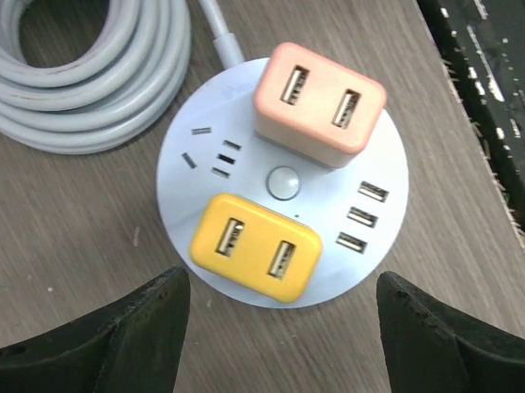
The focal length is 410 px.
Input: Ignoring the half of the frame that the round white socket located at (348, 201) is missing from, which half remains to look at, left or right?
(A) left
(B) right
Output: (B)
Input: Packing a shelf left to right in the order shown in the photo, does the yellow plug go in after or before the round white socket?
(A) before
(B) after
Output: (A)
